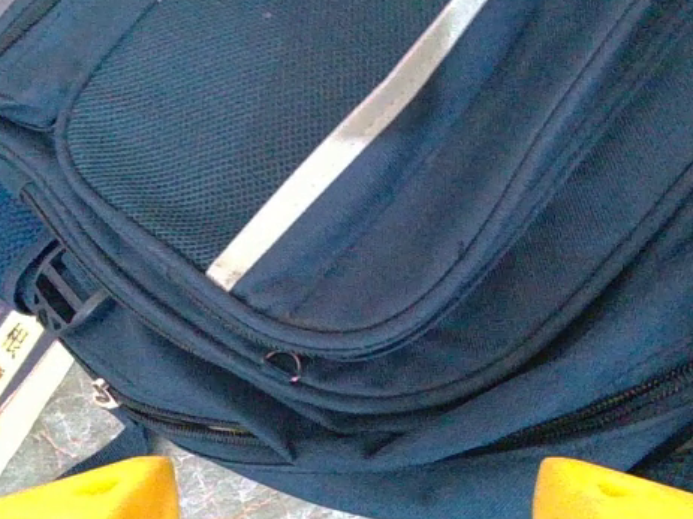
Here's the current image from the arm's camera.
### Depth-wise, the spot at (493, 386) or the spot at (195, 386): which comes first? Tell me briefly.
the spot at (493, 386)

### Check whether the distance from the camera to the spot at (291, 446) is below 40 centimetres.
Yes.

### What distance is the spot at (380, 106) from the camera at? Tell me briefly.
It's 16 centimetres away.

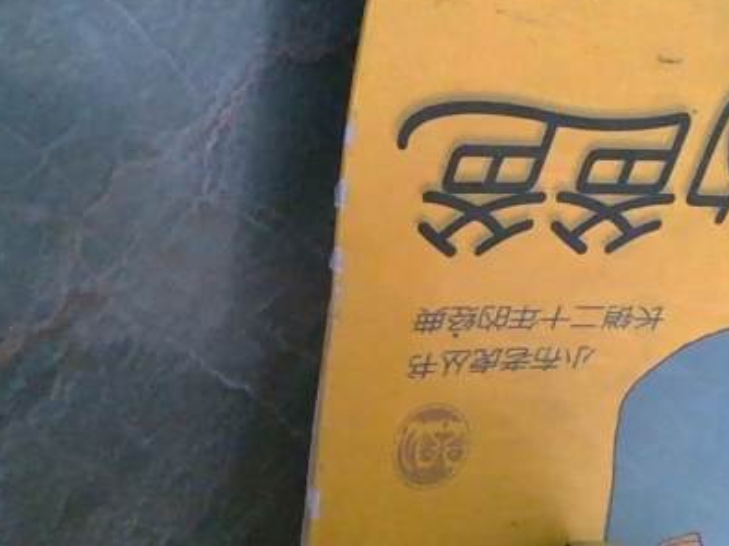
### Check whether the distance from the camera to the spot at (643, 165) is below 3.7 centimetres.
No.

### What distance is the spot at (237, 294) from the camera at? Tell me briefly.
It's 8 centimetres away.

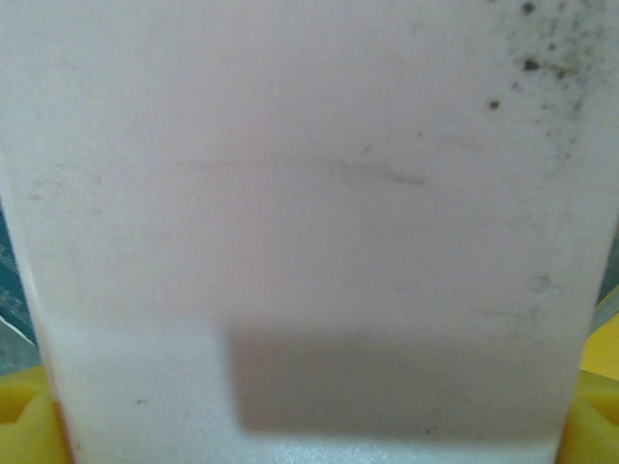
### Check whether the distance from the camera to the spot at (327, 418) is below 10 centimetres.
Yes.

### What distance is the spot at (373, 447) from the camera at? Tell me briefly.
It's 6 centimetres away.

